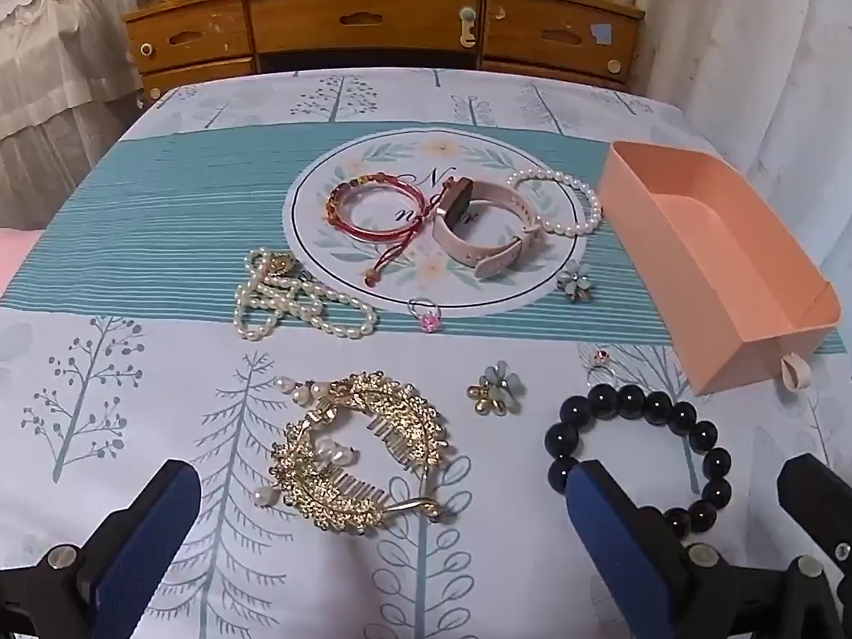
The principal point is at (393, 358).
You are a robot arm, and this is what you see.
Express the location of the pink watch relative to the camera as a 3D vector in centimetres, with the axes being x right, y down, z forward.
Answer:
6.1, -4.1, 25.0
